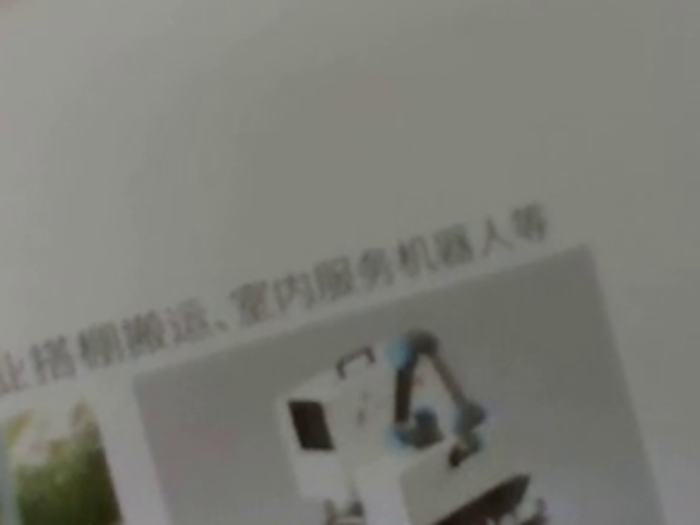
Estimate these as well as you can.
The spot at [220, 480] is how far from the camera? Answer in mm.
113 mm, roughly.
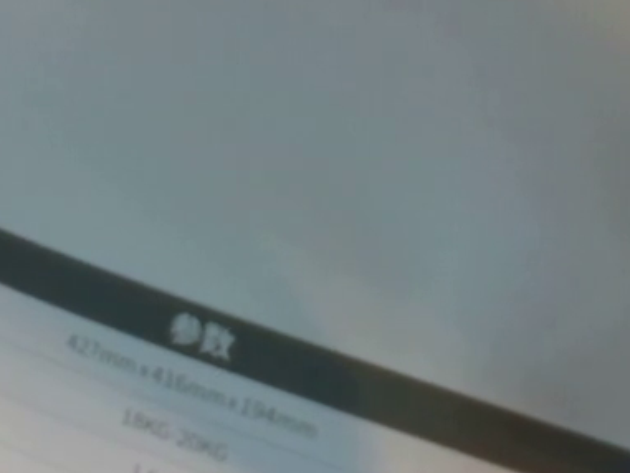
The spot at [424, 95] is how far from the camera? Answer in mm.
126 mm, roughly.
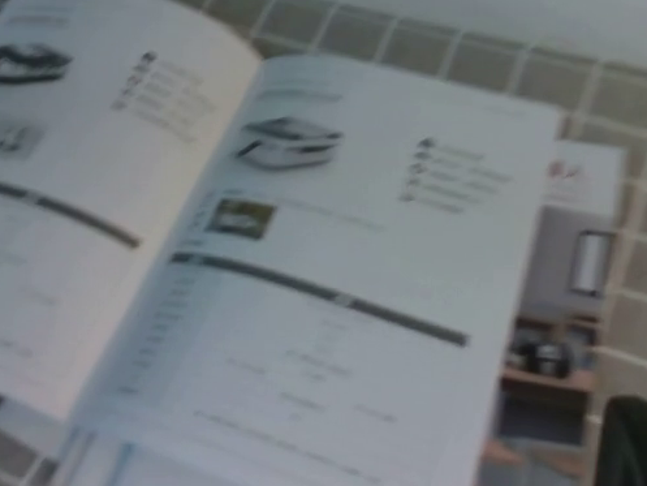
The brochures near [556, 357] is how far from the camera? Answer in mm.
405 mm, roughly.
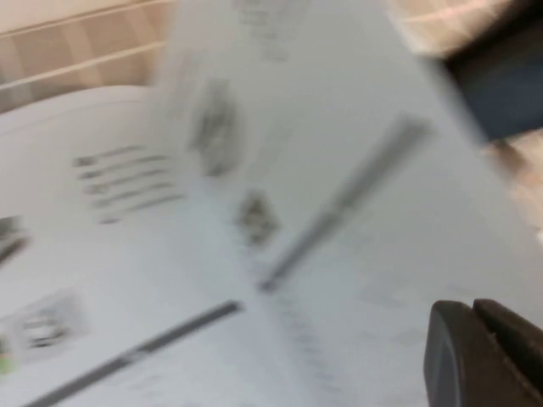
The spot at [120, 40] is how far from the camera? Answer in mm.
385 mm, roughly.
